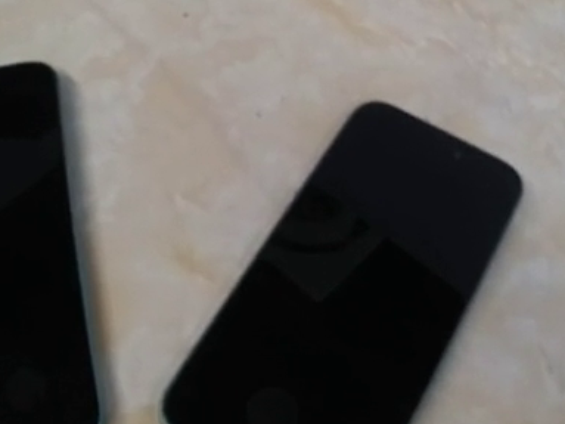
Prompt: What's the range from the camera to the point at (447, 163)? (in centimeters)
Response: It's about 27.3cm away.

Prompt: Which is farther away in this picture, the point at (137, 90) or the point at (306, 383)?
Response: The point at (137, 90), by depth.

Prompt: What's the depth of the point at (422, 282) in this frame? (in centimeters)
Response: Estimated at 24.9cm.

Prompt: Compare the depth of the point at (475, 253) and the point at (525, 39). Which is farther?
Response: The point at (525, 39) is farther.

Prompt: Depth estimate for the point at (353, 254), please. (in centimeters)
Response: It's about 25.3cm away.

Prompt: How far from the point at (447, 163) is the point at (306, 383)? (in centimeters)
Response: They're about 9.9cm apart.

